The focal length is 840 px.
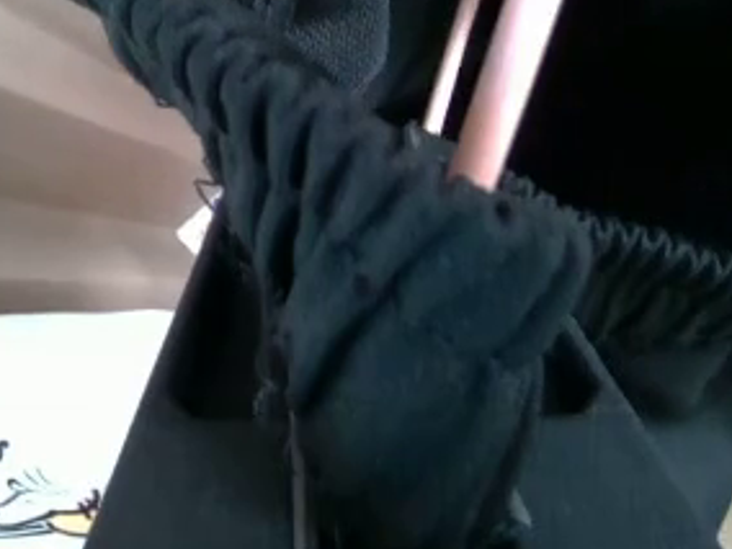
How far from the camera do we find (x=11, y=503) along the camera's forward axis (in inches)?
22.24

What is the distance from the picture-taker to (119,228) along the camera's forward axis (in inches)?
41.89

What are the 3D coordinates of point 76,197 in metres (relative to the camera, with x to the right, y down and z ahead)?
(-0.341, -0.090, 0.952)

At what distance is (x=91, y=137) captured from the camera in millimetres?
916

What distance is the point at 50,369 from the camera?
707mm

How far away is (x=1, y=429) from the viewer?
2.056 feet

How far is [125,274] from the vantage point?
3.393 ft

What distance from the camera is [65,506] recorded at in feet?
1.78

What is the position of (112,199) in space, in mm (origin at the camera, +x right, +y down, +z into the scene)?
(-319, -94, 1023)

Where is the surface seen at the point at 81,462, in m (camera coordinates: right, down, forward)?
(-0.246, 0.161, 0.716)

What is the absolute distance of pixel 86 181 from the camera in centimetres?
95.2

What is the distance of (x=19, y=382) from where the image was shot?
2.184 ft
